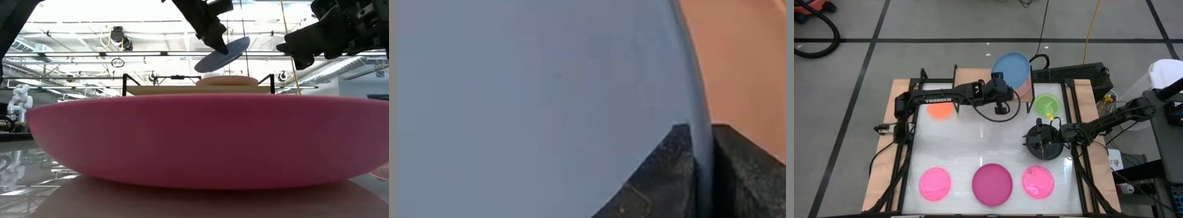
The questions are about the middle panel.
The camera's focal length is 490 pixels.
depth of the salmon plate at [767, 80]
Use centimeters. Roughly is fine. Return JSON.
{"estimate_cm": 18}
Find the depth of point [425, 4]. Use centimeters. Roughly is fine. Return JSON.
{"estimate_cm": 15}
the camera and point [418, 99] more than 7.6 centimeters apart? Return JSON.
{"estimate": true}
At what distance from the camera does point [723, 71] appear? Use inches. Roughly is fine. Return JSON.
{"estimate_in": 7}
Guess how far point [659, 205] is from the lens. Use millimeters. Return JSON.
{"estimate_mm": 69}
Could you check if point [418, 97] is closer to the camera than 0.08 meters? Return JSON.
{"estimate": false}
